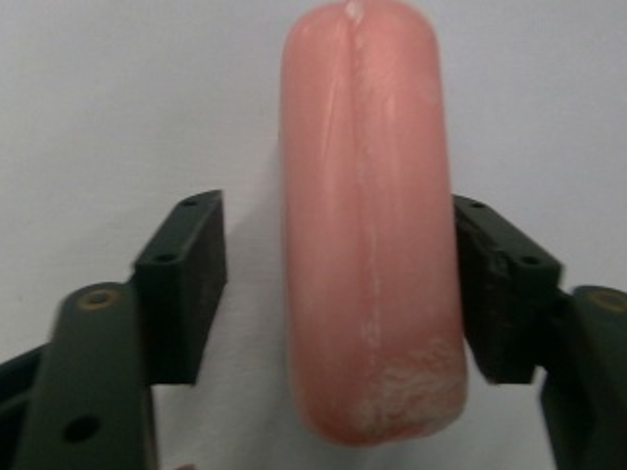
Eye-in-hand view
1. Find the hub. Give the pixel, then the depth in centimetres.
I don't see any hub in this image.
2. Let me know the depth of the spot at pixel 292,277.
7.3 cm
3. Where in the image do you see the pink sausage, and how far from the camera (in centimetres)?
371,224, 6.9 cm
